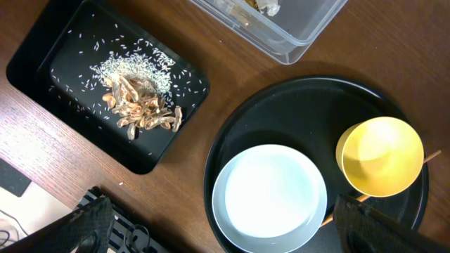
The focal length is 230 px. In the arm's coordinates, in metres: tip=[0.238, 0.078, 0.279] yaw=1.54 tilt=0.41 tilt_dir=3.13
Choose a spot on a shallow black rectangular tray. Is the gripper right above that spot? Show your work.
Shallow black rectangular tray: pixel (49, 64)
Where the gripper would land: (226, 139)
Gap right in the image ≈ -0.299 m
Gap up in the image ≈ 0.123 m
Image right, in the arm's axes = (cos(yaw), sin(yaw)) = (cos(1.54), sin(1.54)) = (0.031, 1.000)
Image up, in the arm's axes = (-sin(yaw), cos(yaw)) = (-1.000, 0.031)
Move = gap right · image right + gap up · image up = -0.299 · (0.031, 1.000) + 0.123 · (-1.000, 0.031) = (-0.132, -0.295) m
Goal = tip + move = (0.238, 0.078) + (-0.132, -0.295) = (0.106, -0.217) m
Length of the move = √((-0.132)² + (-0.295)²) = 0.323 m
Lined up (within 0.02 m)? 0.323 ≥ 0.02, so no
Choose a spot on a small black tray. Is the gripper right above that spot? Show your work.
Small black tray: pixel (297, 115)
Where the gripper would land: (226, 139)
Gap right in the image ≈ 0.118 m
Gap up in the image ≈ 0.042 m
Image right, in the arm's axes = (cos(yaw), sin(yaw)) = (cos(1.54), sin(1.54)) = (0.031, 1.000)
Image up, in the arm's axes = (-sin(yaw), cos(yaw)) = (-1.000, 0.031)
Move = gap right · image right + gap up · image up = 0.118 · (0.031, 1.000) + 0.042 · (-1.000, 0.031) = (-0.038, 0.119) m
Goal = tip + move = (0.238, 0.078) + (-0.038, 0.119) = (0.200, 0.197) m
Length of the move = √((-0.038)² + 0.119²) = 0.125 m
Lined up (within 0.02 m)? 0.125 ≥ 0.02, so no
